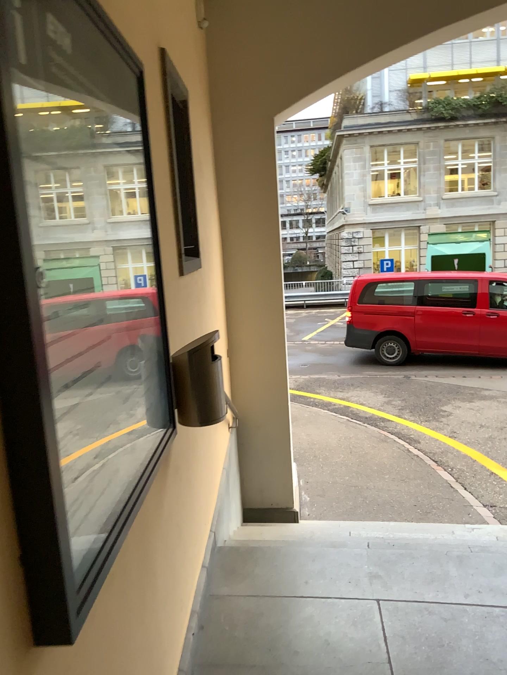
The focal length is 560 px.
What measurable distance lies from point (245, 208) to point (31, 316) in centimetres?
366

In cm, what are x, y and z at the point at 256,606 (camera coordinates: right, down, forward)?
(2, 112, 227)

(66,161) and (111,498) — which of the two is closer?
(66,161)

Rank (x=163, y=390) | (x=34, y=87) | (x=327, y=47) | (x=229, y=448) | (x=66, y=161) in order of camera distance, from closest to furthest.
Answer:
(x=34, y=87) < (x=66, y=161) < (x=163, y=390) < (x=229, y=448) < (x=327, y=47)

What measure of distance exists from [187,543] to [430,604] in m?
1.00

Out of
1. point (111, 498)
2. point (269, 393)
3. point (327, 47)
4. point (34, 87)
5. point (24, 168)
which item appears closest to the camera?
point (24, 168)

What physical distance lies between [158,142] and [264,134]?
7.77 ft

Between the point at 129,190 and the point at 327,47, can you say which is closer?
the point at 129,190

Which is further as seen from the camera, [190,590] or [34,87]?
[190,590]

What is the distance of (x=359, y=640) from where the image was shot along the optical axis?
6.75 ft

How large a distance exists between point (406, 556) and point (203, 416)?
1.25m

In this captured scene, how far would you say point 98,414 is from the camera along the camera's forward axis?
111 centimetres

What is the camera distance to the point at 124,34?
5.67 feet

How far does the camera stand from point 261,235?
14.2 feet

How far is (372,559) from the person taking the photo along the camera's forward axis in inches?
100

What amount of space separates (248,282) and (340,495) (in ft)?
6.40

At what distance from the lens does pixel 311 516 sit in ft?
14.4

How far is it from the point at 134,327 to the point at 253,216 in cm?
298

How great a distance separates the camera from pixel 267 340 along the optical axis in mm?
4480

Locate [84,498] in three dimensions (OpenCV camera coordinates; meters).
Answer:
(-0.30, 0.30, 1.00)

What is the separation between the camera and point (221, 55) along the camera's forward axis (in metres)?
4.19

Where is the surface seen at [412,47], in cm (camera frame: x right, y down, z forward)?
(113, -199, 394)

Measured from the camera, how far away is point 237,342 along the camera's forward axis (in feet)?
14.6
